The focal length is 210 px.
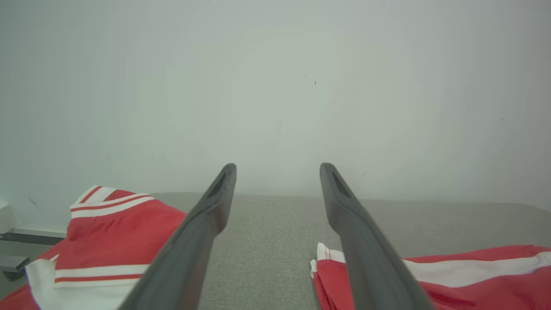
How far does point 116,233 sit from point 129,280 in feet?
0.17

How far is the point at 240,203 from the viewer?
0.42 meters

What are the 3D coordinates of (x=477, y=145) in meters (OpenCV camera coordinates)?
(0.607, -0.058, 0.603)

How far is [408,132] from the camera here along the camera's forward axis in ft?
1.92

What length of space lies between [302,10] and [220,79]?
0.25 m

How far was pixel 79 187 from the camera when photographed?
2.013ft

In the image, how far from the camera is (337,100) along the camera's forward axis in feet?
1.80

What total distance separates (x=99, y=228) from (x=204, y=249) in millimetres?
207

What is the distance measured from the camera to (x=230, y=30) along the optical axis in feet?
1.59

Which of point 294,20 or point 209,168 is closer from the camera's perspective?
point 294,20

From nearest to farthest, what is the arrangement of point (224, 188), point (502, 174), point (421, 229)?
point (224, 188), point (421, 229), point (502, 174)

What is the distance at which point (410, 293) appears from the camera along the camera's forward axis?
2.03 inches

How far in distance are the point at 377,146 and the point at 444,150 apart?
20.9 cm

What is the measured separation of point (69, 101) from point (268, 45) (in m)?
0.55

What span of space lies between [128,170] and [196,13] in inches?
18.40

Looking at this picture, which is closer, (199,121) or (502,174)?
(199,121)

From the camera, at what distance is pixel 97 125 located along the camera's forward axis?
551 mm

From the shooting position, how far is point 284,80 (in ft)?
1.73

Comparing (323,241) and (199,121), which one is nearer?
(323,241)

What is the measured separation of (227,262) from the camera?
0.28m

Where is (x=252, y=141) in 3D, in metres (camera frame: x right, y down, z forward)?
(-0.066, -0.065, 0.579)

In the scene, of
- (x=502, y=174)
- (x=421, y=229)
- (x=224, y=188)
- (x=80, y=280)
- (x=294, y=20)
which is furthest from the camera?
(x=502, y=174)

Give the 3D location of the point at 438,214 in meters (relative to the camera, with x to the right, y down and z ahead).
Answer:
(0.348, 0.107, 0.435)
